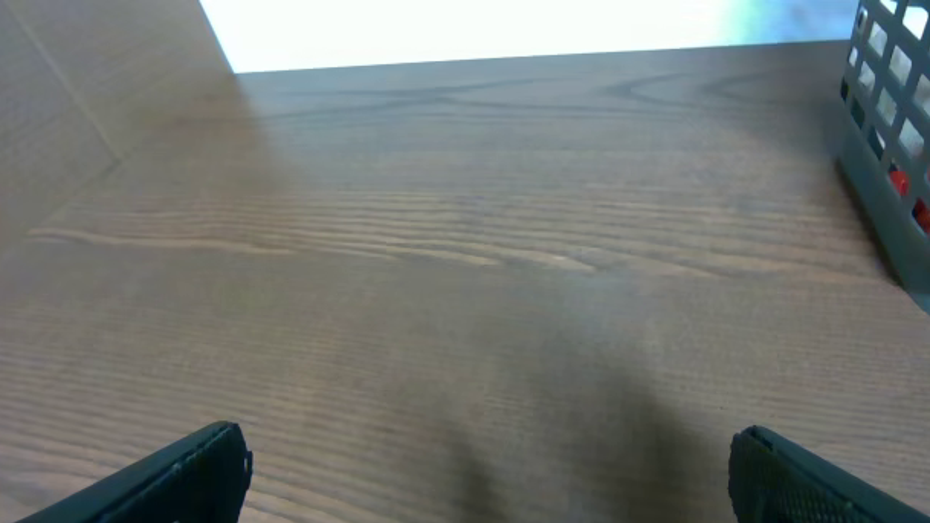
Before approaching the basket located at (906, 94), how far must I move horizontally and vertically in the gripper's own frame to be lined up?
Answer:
21.5 centimeters right; 4.5 centimeters up
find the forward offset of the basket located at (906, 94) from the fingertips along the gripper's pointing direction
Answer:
19.7 centimeters
